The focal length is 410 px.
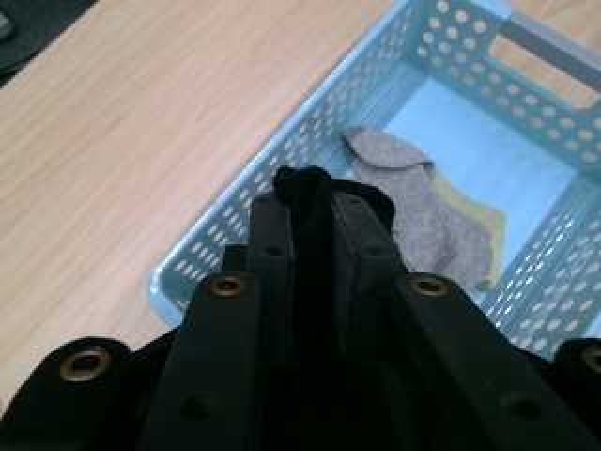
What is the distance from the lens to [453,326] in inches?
2.63

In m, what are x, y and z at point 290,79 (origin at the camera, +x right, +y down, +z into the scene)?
(-0.010, -0.130, 0.363)

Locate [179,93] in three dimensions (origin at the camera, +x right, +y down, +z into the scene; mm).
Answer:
(-109, -119, 361)

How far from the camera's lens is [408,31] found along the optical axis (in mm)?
320

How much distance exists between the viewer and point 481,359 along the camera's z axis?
59 millimetres

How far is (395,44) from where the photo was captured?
321 millimetres

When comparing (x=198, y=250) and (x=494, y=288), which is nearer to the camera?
(x=198, y=250)

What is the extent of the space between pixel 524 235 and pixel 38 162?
1.346 feet

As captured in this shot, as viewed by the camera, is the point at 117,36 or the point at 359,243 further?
the point at 117,36

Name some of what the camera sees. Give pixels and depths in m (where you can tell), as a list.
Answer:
- blue basket (483, 64): 0.314 m
- dark fabric (312, 200)

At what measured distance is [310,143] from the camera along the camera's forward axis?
1.004 ft

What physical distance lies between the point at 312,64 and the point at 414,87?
9.1 cm

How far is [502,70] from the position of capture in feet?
1.01

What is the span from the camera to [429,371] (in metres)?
0.06

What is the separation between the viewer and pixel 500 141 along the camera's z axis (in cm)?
34.2

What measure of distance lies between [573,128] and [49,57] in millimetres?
452

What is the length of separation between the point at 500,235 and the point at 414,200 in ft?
0.23

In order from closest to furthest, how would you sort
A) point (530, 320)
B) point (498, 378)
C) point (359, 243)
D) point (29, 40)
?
point (498, 378) → point (359, 243) → point (530, 320) → point (29, 40)
